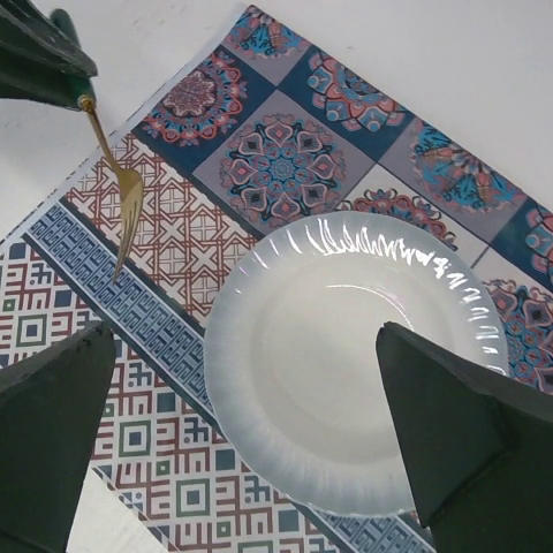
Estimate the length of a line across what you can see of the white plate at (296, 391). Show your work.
True size ≈ 20.5 cm
Opposite edges: (264, 476), (427, 234)
Size in pixels = √((427 − 264)² + (476 − 234)²) = 292 px
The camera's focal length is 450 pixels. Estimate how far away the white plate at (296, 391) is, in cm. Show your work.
Depth = focal length × true size ÷ size in pixels = 450 × 20.5 ÷ 292 = 31.6 cm
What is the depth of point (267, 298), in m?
0.333
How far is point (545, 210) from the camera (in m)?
0.368
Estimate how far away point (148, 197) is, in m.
0.392
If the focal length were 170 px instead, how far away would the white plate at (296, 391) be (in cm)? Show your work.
Depth = focal length × true size ÷ size in pixels = 170 × 20.5 ÷ 292 = 11.9 cm
